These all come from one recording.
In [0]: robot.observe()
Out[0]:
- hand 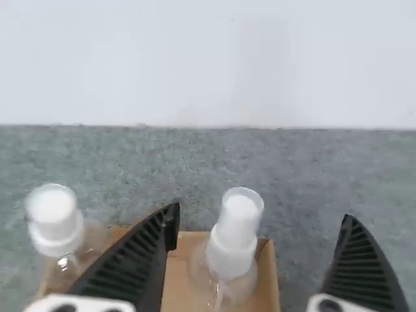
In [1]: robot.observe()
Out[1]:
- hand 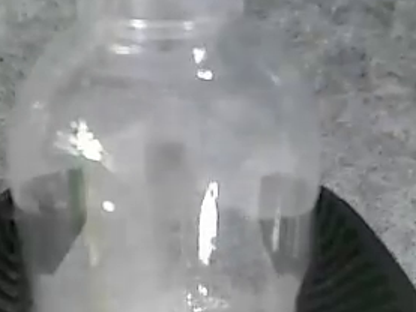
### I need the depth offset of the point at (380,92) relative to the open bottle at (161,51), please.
2.2 centimeters.

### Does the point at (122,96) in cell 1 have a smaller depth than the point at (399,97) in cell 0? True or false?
True.

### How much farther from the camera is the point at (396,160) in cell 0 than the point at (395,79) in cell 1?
20.1 centimeters.

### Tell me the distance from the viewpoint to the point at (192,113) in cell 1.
12.3 centimeters.

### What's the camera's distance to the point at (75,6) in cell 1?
13.0 centimeters.

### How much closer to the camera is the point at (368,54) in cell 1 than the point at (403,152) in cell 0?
21.1 centimeters.

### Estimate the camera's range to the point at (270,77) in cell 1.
13.0 centimeters.

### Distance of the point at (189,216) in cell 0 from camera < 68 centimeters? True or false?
True.

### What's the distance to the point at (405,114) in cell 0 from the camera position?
35.0 centimeters.

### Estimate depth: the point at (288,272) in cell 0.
25.9 centimeters.

